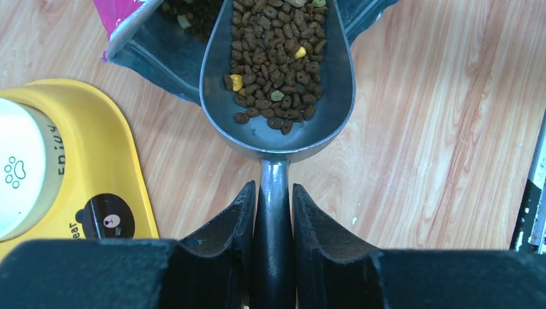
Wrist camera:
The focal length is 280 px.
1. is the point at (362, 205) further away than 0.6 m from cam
no
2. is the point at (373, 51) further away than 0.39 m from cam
no
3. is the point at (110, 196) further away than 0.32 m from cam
no
